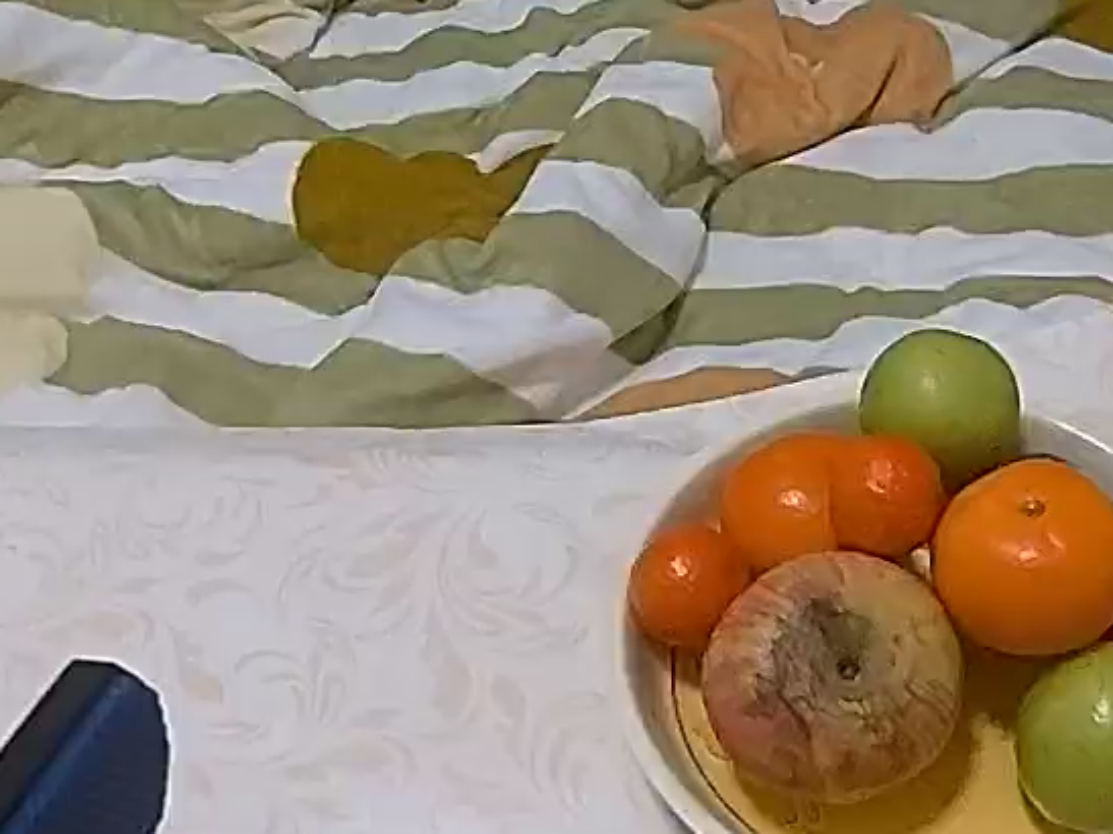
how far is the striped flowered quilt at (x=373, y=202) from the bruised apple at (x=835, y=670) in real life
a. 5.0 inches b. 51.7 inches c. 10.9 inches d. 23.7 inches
d
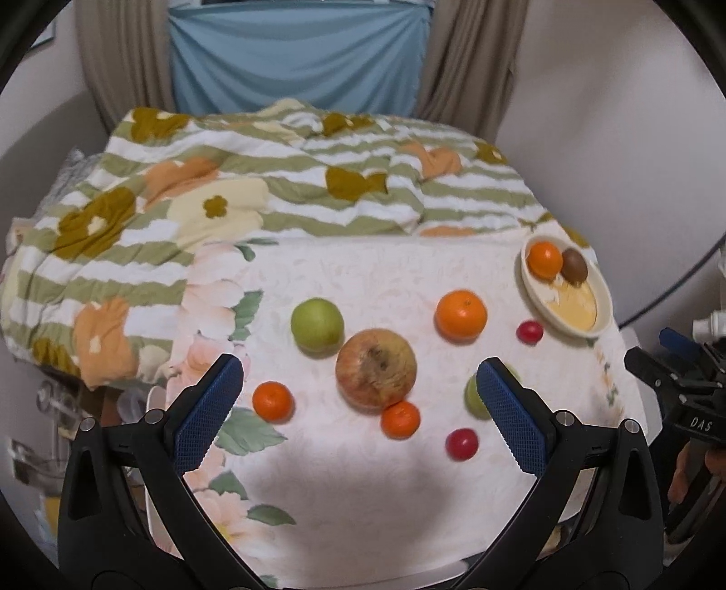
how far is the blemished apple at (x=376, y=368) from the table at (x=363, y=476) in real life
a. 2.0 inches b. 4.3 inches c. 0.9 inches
b
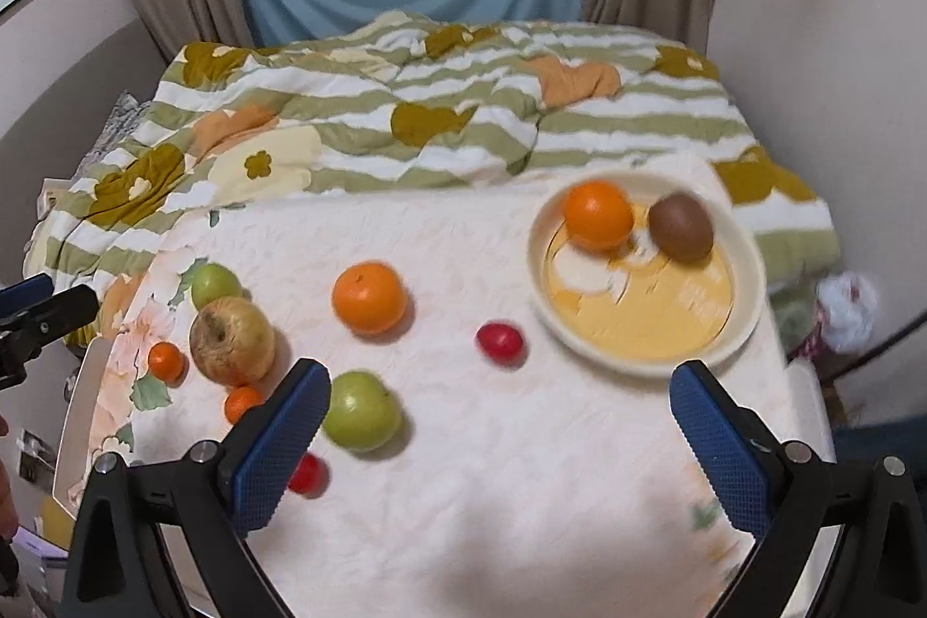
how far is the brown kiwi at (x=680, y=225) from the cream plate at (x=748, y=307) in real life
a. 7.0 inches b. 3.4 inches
b
